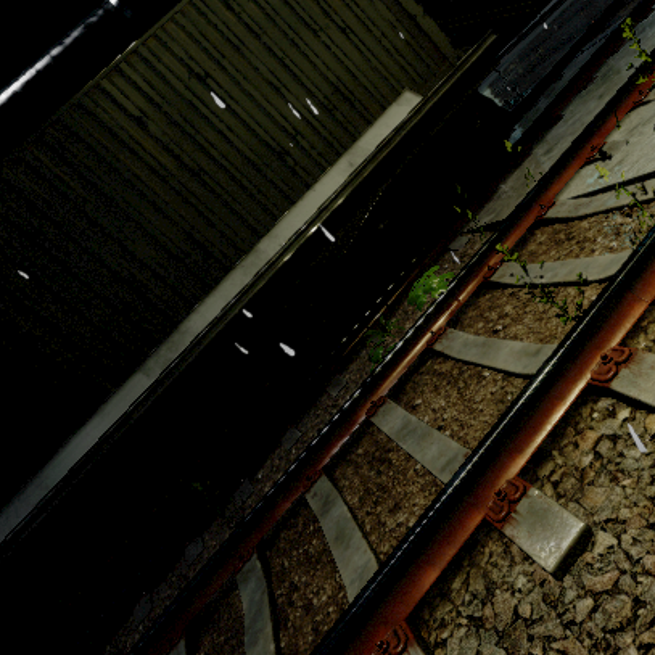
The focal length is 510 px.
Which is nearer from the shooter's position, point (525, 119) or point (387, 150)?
point (387, 150)

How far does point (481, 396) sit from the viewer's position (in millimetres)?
3186

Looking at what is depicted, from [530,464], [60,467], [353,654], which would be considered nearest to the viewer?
[353,654]

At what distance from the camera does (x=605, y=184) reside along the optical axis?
3.87 m

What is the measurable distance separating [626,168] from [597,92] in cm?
307

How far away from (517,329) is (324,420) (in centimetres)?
279

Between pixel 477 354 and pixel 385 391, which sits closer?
pixel 477 354

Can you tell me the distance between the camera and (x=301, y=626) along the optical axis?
118 inches

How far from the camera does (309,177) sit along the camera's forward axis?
6.28 m

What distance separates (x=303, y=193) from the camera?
248 inches

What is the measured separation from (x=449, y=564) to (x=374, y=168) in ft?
16.1

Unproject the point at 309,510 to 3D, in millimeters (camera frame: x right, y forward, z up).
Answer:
(-113, 4089, -1436)

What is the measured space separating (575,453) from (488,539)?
55 cm

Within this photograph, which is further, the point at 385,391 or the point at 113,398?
the point at 113,398

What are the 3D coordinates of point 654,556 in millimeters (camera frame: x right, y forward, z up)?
(1106, 1623, -771)

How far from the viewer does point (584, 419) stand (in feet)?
7.42

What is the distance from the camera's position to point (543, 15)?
27.3 m

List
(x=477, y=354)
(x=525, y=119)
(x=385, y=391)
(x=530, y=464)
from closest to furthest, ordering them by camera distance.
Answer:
(x=530, y=464) < (x=477, y=354) < (x=385, y=391) < (x=525, y=119)

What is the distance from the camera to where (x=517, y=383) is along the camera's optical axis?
2.96 meters

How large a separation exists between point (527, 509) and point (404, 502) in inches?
43.8

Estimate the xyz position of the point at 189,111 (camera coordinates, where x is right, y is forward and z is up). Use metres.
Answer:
(-1.52, 6.05, 2.45)

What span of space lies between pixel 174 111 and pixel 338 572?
5143mm

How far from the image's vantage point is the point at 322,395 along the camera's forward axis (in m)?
6.19
